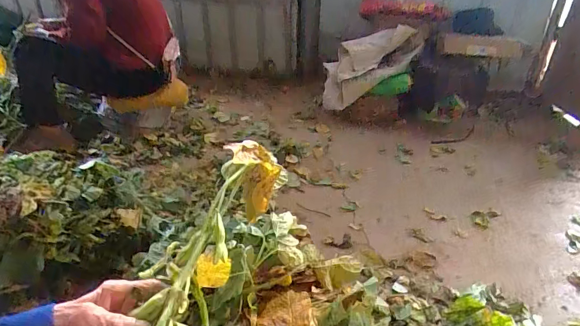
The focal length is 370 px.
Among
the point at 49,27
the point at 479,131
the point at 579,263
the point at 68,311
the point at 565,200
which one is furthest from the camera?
the point at 479,131

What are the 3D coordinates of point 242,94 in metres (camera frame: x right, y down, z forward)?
(-0.280, -0.402, 2.193)

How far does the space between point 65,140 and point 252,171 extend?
135.8 centimetres

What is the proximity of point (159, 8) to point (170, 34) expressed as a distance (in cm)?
11.6

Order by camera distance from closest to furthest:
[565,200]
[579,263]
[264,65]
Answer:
[579,263], [565,200], [264,65]

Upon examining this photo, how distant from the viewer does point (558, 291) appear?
3.057 ft

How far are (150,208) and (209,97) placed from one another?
4.449 ft

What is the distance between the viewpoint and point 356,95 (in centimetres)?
178.1

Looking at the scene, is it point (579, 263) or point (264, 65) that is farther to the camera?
point (264, 65)

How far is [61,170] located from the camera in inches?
41.37

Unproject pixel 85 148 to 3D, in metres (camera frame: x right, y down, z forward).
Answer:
(-0.873, -0.064, 1.593)

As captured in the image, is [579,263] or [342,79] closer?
[579,263]

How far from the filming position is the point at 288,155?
1.49 metres

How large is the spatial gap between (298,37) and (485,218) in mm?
1174

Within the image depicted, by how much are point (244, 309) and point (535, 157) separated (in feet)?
4.68

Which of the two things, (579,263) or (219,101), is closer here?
(579,263)

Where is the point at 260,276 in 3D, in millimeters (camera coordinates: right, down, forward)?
(-54, 208, 680)

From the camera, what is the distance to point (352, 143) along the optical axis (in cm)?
156.4

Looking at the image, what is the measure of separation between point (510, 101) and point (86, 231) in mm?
1954

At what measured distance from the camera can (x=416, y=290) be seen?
94.0 cm

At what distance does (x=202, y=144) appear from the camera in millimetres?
1622

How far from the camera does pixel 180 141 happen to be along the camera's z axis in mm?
1620

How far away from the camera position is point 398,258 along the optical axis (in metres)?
1.03
